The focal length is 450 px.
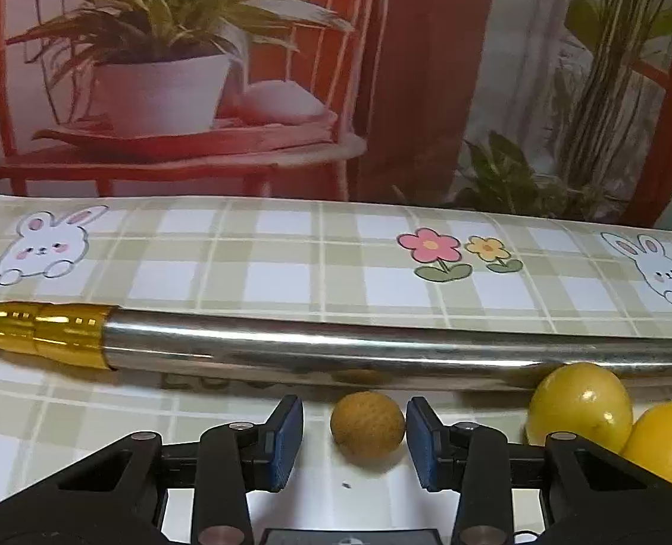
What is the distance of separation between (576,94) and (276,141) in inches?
13.95

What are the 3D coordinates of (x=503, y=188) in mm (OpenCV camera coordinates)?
(210, -109, 526)

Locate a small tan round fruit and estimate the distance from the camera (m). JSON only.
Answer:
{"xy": [367, 425], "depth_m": 0.155}

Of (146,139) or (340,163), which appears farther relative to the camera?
(340,163)

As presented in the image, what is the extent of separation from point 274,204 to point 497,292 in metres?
0.16

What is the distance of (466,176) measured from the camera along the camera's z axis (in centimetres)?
51.5

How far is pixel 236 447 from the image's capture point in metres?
0.09

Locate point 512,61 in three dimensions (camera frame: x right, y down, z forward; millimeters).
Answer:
(188, -233, 419)

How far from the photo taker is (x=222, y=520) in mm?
63

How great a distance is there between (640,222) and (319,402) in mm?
620

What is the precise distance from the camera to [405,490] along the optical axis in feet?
0.51

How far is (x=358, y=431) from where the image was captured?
15.5 cm

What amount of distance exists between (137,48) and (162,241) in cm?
24.0

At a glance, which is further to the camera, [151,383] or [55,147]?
[55,147]

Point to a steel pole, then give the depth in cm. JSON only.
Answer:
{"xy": [361, 348], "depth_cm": 18.1}

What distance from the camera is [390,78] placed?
1.411 feet

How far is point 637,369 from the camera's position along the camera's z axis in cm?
18.0

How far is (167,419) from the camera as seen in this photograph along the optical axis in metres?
0.17
